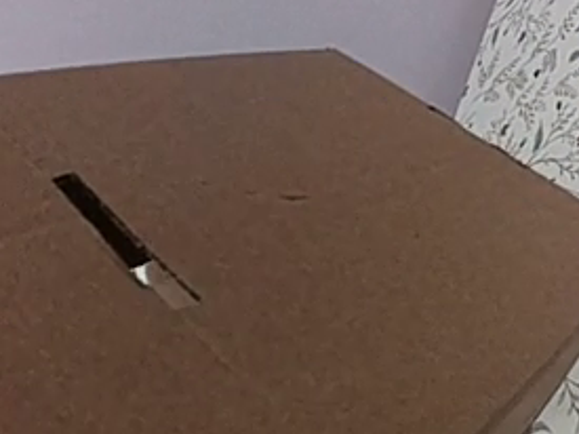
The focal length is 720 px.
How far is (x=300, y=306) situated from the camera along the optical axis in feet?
0.307

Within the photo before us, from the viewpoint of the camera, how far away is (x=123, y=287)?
8.6 cm

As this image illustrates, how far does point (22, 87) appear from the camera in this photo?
0.122 metres

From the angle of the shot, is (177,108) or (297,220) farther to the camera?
(177,108)

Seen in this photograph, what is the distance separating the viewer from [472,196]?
0.139 m

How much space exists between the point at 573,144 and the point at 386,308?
47.4cm

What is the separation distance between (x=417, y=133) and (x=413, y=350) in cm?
7.7

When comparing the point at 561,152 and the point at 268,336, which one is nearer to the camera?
the point at 268,336

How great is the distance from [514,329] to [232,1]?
72.4 centimetres

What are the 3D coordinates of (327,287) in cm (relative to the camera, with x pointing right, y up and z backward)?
(0.5, -1.0, -9.9)

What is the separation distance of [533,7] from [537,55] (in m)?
0.084

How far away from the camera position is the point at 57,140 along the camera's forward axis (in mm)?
110

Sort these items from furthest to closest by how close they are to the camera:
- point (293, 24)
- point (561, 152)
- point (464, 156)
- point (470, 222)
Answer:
point (293, 24), point (561, 152), point (464, 156), point (470, 222)

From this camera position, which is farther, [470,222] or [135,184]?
[470,222]

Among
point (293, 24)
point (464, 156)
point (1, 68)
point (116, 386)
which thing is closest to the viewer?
point (116, 386)

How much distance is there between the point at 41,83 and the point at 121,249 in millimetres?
49

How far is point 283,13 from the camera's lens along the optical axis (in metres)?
0.788

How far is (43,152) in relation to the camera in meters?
0.106

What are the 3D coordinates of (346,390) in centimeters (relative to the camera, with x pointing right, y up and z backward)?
(0.6, -2.0, -8.3)

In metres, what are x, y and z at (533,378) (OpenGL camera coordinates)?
(0.034, -0.023, -0.096)

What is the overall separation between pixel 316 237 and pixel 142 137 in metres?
0.035

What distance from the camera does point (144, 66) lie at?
0.477 feet

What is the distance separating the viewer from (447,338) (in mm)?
97
